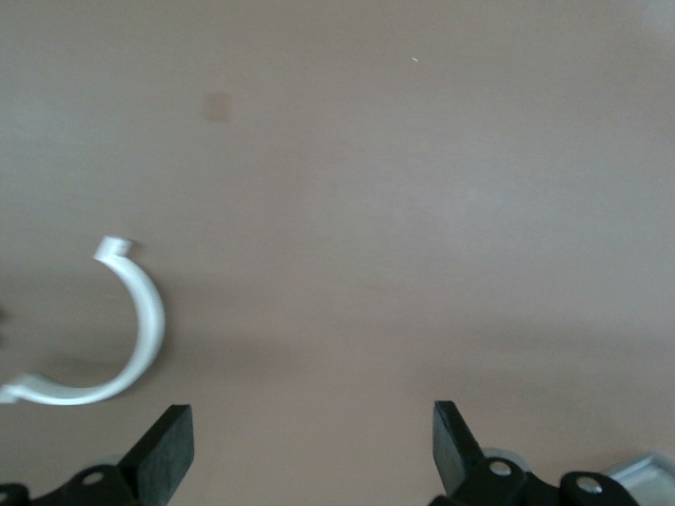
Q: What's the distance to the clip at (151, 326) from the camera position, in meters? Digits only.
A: 0.420
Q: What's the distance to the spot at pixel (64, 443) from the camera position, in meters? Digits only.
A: 0.428
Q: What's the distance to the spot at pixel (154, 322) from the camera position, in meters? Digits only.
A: 0.422
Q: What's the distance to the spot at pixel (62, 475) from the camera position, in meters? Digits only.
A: 0.429
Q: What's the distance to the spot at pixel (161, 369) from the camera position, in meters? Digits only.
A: 0.435
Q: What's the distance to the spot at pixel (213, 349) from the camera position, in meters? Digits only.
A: 0.440
